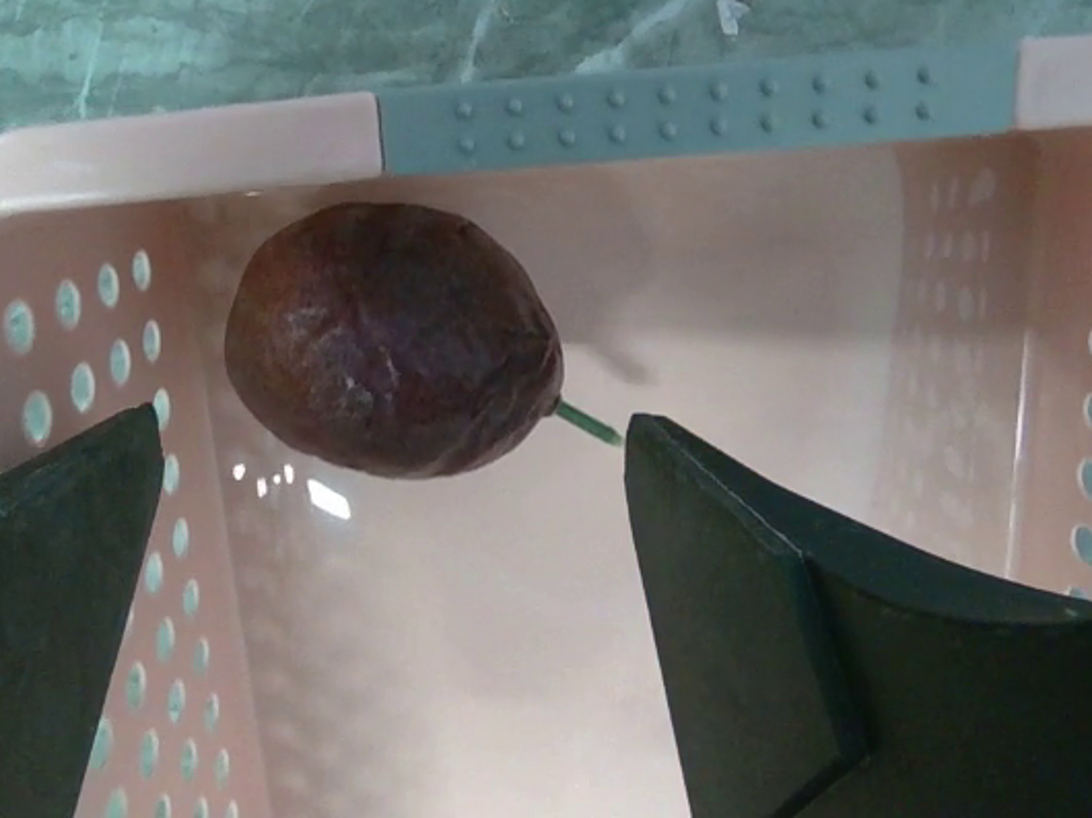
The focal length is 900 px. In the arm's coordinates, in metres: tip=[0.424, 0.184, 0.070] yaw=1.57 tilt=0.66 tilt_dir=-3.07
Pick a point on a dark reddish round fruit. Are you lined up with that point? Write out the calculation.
Dark reddish round fruit: pixel (390, 334)
Spot straight below the gripper: (398, 416)
Gap right in the image ≈ -0.001 m
Gap up in the image ≈ 0.015 m
Image right, in the arm's axes = (cos(yaw), sin(yaw)) = (cos(1.57), sin(1.57)) = (0.001, 1.000)
Image up, in the arm's axes = (-sin(yaw), cos(yaw)) = (-1.000, 0.001)
Move = gap right × image right + gap up × image up = -0.001 × (0.001, 1.000) + 0.015 × (-1.000, 0.001) = (-0.015, -0.001) m
Goal = tip + move = (0.424, 0.184) + (-0.015, -0.001) = (0.409, 0.183) m
Distance to move = √((-0.015)² + (-0.001)²) = 0.015 m
Lined up (within 0.02 m)? 0.015 < 0.02, so yes
